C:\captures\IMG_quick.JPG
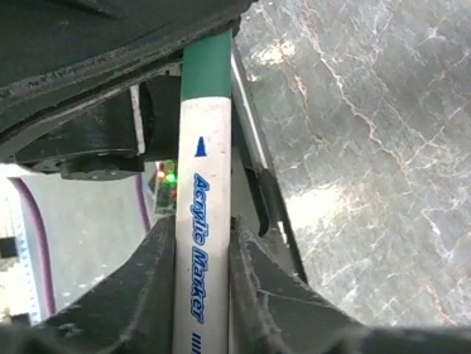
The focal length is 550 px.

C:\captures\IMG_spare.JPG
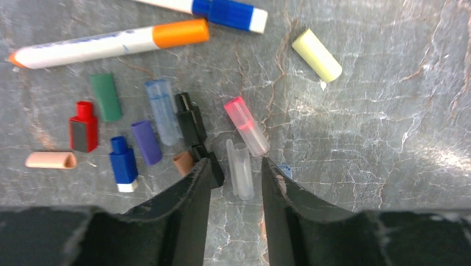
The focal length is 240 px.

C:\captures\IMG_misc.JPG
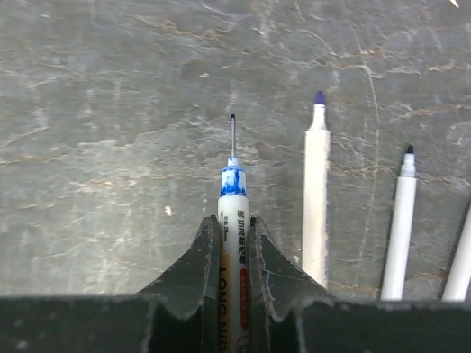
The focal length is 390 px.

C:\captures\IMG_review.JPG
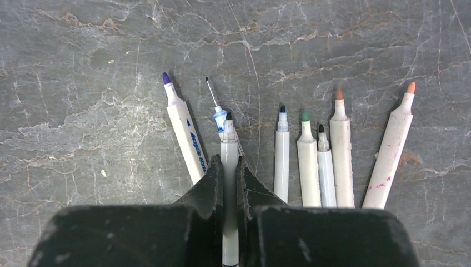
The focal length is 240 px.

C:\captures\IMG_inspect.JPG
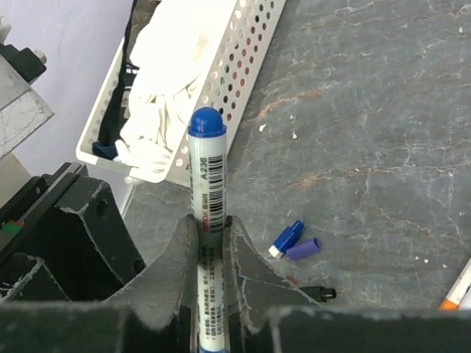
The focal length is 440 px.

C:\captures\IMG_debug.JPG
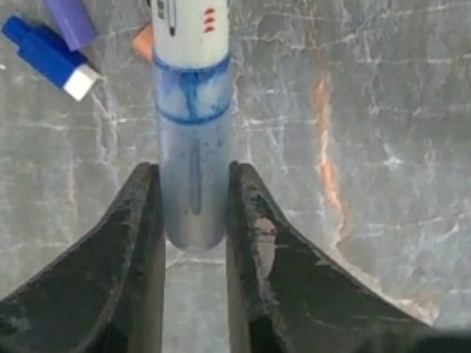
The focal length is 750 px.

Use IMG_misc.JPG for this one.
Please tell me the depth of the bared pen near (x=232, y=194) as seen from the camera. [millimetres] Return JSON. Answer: {"result_mm": 137}
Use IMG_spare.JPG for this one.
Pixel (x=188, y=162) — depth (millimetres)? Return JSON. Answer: {"result_mm": 165}
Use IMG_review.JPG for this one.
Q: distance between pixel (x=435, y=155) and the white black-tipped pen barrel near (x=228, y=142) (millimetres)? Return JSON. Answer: {"result_mm": 152}
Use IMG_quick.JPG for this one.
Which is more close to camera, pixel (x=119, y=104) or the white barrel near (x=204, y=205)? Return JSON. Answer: {"result": "white barrel near (x=204, y=205)"}
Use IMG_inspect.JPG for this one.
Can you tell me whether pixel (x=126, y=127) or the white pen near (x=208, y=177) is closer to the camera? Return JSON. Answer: {"result": "white pen near (x=208, y=177)"}
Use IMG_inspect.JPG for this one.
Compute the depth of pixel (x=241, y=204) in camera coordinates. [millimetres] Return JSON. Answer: {"result_mm": 478}
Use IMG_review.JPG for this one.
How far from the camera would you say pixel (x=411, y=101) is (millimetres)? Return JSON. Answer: {"result_mm": 153}
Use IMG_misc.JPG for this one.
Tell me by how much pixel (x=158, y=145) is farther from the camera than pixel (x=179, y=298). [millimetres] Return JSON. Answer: {"result_mm": 136}
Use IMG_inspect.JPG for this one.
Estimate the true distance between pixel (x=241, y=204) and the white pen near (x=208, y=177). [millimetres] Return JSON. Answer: {"result_mm": 350}
